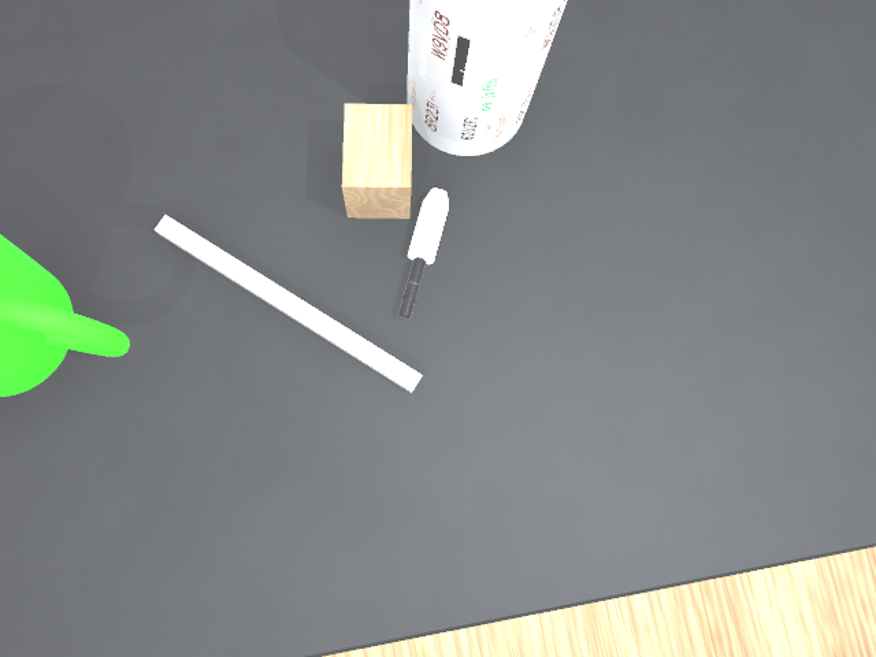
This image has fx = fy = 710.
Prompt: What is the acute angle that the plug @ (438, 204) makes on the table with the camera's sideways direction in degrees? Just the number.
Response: 75

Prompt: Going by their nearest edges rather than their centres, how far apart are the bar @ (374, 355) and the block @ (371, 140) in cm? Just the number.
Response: 4.8

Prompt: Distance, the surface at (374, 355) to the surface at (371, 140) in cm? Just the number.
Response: 9.8

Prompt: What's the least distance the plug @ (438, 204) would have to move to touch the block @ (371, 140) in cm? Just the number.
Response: 0.4

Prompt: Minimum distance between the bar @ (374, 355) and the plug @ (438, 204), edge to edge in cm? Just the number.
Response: 1.8

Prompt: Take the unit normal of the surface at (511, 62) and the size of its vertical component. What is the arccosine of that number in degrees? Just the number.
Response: 90

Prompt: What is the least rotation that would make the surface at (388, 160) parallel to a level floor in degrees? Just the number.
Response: 0

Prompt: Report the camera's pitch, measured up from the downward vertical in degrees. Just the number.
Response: 11

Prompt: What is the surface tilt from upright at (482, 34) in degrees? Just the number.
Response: 0

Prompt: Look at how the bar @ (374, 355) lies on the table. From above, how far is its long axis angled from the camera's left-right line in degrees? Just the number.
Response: 32

